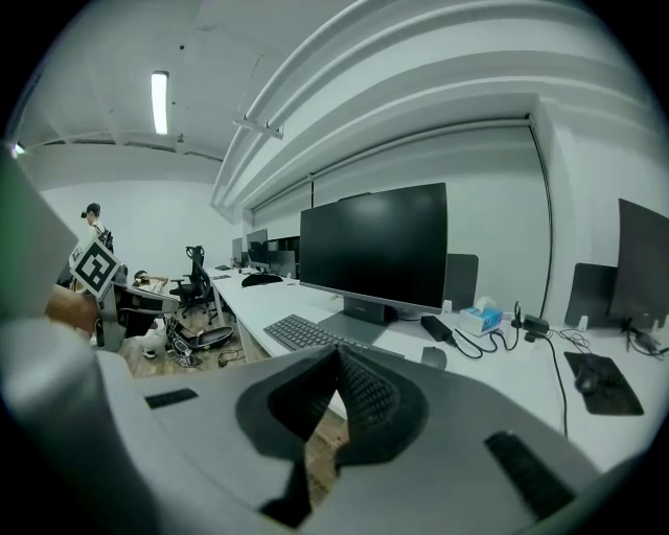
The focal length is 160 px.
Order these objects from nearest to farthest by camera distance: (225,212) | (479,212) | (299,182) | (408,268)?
(408,268)
(479,212)
(299,182)
(225,212)

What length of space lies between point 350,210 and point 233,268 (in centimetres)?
247.7

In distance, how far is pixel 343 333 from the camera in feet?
1.540

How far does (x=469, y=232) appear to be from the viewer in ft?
2.269

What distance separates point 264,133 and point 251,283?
1.250 meters

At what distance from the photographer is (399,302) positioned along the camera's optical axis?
0.403 metres

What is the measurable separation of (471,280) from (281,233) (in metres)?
2.038

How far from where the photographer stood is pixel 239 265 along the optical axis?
7.098 ft

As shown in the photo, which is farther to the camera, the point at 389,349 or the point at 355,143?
the point at 355,143

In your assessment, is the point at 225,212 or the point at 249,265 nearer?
the point at 249,265

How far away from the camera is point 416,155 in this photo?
82.9 centimetres

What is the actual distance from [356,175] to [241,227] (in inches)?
97.07

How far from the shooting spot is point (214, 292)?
1652mm

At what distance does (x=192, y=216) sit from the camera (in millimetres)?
2612

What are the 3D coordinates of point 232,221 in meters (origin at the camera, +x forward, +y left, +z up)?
(3.144, 2.374, 1.035)

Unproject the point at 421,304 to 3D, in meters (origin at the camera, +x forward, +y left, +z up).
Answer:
(0.367, -0.215, -0.097)

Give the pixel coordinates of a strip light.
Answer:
(159, 101)

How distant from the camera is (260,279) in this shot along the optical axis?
125.9 cm
